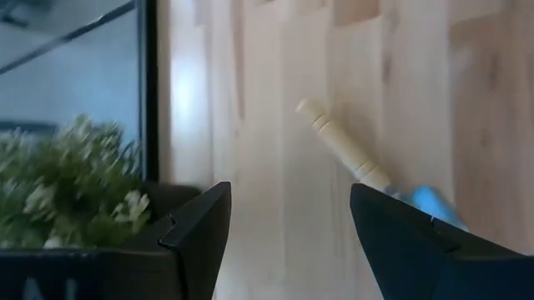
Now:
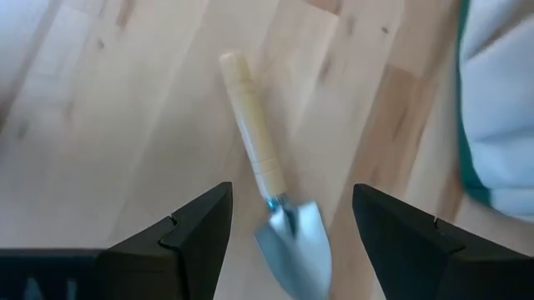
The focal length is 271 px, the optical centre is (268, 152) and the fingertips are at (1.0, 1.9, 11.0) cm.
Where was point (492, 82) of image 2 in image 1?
out of view
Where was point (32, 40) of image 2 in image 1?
[209, 145]
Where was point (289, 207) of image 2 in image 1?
[401, 197]
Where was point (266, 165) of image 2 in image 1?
[364, 169]
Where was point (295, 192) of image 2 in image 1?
[401, 182]
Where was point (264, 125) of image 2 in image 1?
[348, 140]
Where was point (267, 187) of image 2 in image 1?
[374, 185]
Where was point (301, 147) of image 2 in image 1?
[392, 141]
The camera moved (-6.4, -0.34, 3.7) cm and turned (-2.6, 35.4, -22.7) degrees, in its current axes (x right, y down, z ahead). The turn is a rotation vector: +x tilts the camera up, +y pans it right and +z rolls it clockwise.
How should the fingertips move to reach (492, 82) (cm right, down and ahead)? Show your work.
Same point in image 1: out of view, so can't triangulate
Estimated depth ≈ 17.1 cm
Right of the camera ≈ 14.3 cm
Down from the camera ≈ -4.4 cm
Offset = (right, down, depth) - fingertips = (14.3, -4.4, 17.1) - (1.0, 1.9, 11.0) = (13.3, -6.3, 6.1) cm
Between the fingers? no
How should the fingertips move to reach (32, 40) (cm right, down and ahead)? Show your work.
Same point in image 1: (209, 145)
Lens distortion: small
With the camera's turn undone = (209, 145) rotated by (2.6, -35.4, 22.7) degrees = (-8, 51)
Disparity in x = -8 - 32 = -40 px
Pixels from centre = -8 - 268 = -276 px
Depth = (focal length · move right - pixels from centre · move ahead) / disparity = (271 · (-6.4) - (-276) · 3.7) / (-40) = (-1734.4 - (-1021.2)) / (-40) = -713.2 / (-40) = 17.8 cm
Right of the camera ≈ -15.8 cm
Down from the camera ≈ -7.5 cm
Offset = (right, down, depth) - fingertips = (-15.8, -7.5, 17.8) - (1.0, 1.9, 11.0) = (-16.8, -9.4, 6.8) cm
Between the fingers? no
